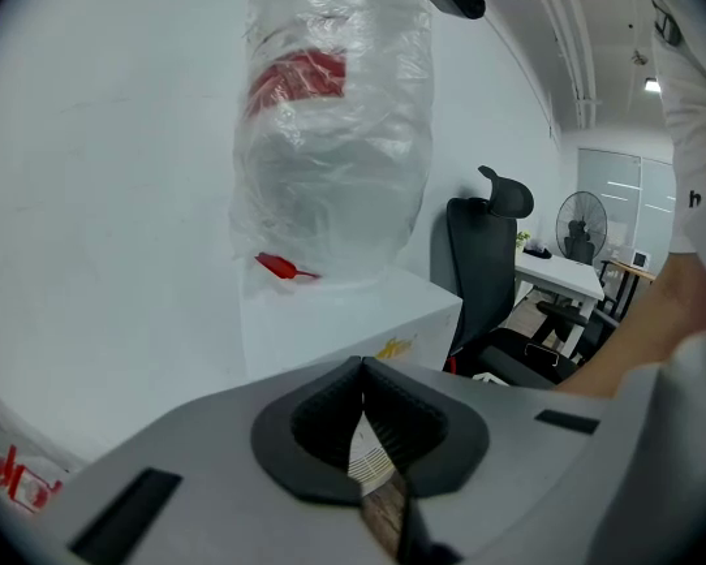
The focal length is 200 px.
(1) Is pixel x=468, y=98 in excess of 190 mm from the lens?
Solution: yes
(2) Please identify which of pixel x=220, y=261 and pixel x=324, y=324 is nearest the camera.
Solution: Pixel x=324, y=324 is in front.
(3) I'm wondering how far pixel x=220, y=261 is from pixel x=241, y=199. (in mm)
Solution: Estimated: 191 mm.
(4) Please tell me the depth of pixel x=206, y=290 as seen from the camera. (in mm)
Solution: Roughly 322 mm from the viewpoint.
